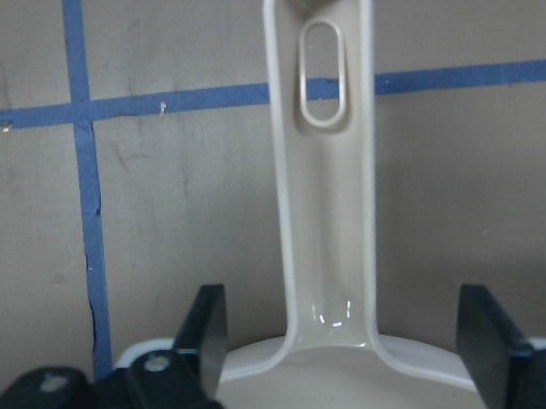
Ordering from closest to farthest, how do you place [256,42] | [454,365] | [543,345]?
[543,345] → [454,365] → [256,42]

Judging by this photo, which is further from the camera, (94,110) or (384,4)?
(94,110)

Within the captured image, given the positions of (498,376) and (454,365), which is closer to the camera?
(498,376)

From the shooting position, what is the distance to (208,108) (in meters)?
0.237

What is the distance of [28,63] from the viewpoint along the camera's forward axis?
25.2 cm

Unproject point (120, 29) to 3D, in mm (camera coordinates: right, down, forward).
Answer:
(-74, -85, 244)

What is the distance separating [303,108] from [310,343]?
10.7cm

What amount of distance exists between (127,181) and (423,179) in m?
0.140

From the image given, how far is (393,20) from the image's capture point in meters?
0.223

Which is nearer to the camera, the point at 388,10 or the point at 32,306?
the point at 388,10

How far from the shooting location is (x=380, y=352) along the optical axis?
0.213 m

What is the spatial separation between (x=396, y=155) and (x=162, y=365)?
155 millimetres

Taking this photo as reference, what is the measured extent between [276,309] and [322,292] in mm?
23

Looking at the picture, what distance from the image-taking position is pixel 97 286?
0.247 meters

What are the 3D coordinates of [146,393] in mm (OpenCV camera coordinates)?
(-23, 35, 93)

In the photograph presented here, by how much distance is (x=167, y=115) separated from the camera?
0.240m

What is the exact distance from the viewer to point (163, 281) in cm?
24.1

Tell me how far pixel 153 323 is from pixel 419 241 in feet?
0.429

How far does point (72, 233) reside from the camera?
24.8 cm

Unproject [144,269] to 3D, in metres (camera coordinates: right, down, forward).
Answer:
(-0.061, 0.031, 0.243)

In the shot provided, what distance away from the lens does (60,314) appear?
0.820 feet

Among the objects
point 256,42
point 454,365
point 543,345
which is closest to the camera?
point 543,345

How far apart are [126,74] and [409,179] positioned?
0.144m
